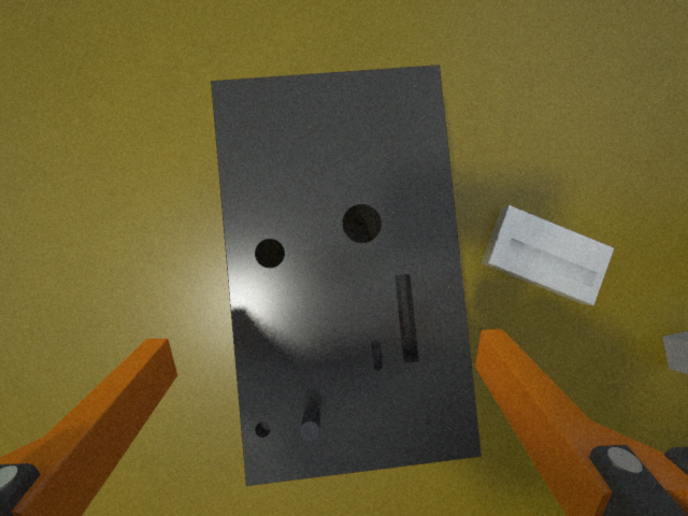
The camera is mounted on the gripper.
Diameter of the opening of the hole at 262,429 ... 0.7 cm
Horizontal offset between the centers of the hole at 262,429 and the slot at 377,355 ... 5.9 cm
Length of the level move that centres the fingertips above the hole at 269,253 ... 4.2 cm
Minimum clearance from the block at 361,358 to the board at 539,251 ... 3.6 cm
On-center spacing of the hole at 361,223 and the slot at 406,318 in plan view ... 4.7 cm
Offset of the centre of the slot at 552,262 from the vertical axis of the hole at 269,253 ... 16.1 cm
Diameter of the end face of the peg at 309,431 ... 0.8 cm
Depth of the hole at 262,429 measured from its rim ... 0.6 cm
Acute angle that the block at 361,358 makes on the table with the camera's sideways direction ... 84°
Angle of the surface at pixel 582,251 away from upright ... 90°
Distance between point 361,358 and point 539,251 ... 13.5 cm
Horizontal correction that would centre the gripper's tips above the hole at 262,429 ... 5.2 cm
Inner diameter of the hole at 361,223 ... 1.8 cm
